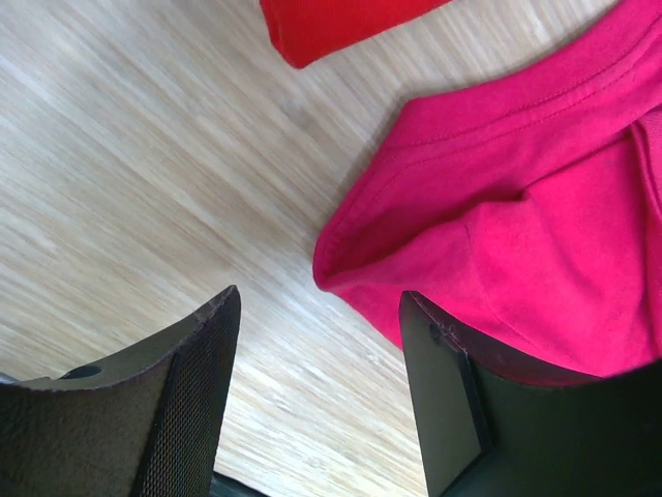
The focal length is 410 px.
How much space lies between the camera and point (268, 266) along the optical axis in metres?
0.166

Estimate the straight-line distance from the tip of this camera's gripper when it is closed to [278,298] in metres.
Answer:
0.030

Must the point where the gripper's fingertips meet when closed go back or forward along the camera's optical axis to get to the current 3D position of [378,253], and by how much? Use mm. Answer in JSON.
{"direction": "forward", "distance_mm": 20}

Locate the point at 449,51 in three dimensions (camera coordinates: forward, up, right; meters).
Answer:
(0.148, 0.073, 0.043)

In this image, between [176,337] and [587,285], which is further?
[587,285]

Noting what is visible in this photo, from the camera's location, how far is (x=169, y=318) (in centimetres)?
16.5

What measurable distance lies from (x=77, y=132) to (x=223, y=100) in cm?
4.9

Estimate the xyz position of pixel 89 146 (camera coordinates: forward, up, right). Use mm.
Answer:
(135, 35, -81)

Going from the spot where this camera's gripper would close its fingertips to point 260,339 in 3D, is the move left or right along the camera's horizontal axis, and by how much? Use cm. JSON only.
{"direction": "left", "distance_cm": 2.8}

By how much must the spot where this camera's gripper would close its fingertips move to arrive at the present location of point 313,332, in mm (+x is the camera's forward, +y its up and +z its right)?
(33, -19, -5)

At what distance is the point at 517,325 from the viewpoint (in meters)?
0.195

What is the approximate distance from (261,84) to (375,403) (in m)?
0.158

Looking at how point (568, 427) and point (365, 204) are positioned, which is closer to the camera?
point (568, 427)

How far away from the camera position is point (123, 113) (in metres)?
0.133

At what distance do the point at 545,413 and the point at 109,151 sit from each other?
0.473 feet

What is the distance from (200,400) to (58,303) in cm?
9.0

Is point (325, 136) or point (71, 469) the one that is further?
point (325, 136)

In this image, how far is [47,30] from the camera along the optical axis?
4.76 inches

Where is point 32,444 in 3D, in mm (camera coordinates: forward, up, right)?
(48, -23, -36)

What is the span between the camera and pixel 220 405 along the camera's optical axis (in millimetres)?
121

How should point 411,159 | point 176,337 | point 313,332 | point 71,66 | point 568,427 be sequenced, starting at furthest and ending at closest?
point 313,332 > point 411,159 > point 71,66 > point 176,337 > point 568,427

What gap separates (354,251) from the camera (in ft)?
0.554

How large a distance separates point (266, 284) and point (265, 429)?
79mm

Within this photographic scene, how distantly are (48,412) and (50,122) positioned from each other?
0.118 m

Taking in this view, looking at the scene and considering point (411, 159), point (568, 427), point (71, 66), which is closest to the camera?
point (568, 427)

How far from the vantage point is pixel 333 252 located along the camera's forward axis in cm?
16.8

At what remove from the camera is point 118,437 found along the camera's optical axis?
61 millimetres
